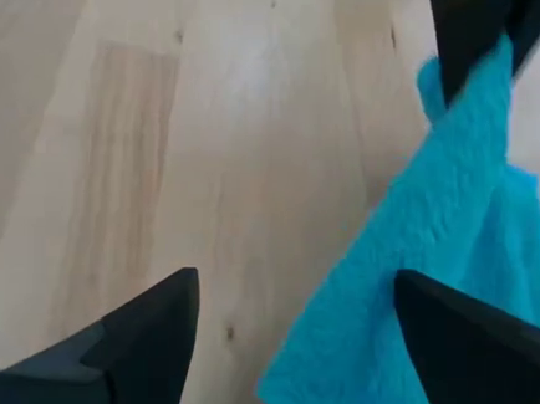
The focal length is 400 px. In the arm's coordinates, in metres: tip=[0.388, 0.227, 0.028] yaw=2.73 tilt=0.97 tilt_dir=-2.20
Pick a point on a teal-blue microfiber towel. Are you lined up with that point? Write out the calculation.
Teal-blue microfiber towel: at (457, 228)
Where the gripper would land, going straight down: (307, 294)
Error right in the image ≈ 0.045 m
Error up in the image ≈ 0.022 m
Image right, in the arm's axes = (cos(yaw), sin(yaw)) = (cos(2.73), sin(2.73)) = (-0.916, 0.400)
Image up, in the arm's axes = (-sin(yaw), cos(yaw)) = (-0.400, -0.916)
Move = error right × image right + error up × image up = 0.045 × (-0.916, 0.400) + 0.022 × (-0.400, -0.916) = (-0.050, -0.002) m
New position = tip + move = (0.388, 0.227) + (-0.050, -0.002) = (0.338, 0.225) m
Length of the move = √((-0.050)² + (-0.002)²) = 0.050 m
Lined up (within 0.02 m)? 0.050 ≥ 0.02, so no
